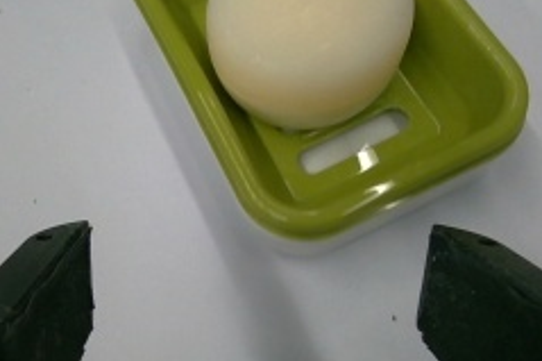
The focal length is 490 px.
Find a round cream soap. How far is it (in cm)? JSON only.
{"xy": [311, 30], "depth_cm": 14.2}
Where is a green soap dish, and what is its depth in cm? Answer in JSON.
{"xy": [468, 80], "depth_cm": 15.9}
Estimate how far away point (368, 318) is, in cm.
16.4
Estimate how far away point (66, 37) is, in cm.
21.5
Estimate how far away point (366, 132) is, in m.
0.177
